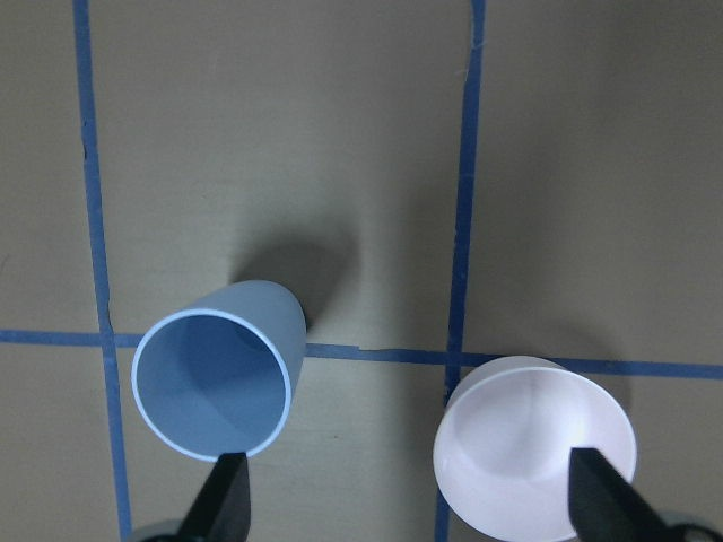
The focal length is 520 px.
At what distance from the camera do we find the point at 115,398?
0.38m

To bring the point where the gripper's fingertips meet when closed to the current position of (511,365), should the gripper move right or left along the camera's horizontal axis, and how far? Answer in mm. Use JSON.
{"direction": "right", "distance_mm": 75}

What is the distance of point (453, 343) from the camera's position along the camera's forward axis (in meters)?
0.35

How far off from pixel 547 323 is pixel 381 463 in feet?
0.50

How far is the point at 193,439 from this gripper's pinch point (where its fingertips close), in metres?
0.15

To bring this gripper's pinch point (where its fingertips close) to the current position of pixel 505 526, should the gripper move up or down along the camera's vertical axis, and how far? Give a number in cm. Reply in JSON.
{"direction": "down", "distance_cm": 10.4}

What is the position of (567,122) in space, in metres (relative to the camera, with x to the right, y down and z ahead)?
(0.121, -0.090, 0.313)

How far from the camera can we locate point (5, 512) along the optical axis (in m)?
0.41

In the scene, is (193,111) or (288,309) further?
(193,111)

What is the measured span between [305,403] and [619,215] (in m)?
0.24

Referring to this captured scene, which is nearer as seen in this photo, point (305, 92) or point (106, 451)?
point (305, 92)

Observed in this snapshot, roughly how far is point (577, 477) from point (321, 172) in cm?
23.8

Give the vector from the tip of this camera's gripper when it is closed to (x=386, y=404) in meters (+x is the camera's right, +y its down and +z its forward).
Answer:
(0.003, 0.034, 0.203)

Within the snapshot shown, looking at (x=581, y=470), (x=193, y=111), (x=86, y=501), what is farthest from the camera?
(x=86, y=501)

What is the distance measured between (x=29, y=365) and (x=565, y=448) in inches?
14.92

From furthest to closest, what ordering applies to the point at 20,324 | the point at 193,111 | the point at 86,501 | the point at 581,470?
the point at 86,501
the point at 20,324
the point at 193,111
the point at 581,470

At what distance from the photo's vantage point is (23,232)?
35.0 centimetres

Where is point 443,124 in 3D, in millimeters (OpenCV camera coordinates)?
(48, -90, 318)

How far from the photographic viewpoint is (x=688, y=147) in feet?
1.02

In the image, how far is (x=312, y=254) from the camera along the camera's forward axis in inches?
13.44

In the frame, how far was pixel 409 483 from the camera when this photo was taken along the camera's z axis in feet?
1.23

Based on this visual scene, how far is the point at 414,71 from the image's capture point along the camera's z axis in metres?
0.31

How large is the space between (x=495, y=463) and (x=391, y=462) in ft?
0.24

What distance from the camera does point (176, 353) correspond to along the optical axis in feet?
0.96

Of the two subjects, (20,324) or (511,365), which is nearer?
(511,365)

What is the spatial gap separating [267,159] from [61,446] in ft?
0.87

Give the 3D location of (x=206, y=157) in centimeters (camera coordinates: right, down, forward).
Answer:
(-10.0, -7.3, 33.1)
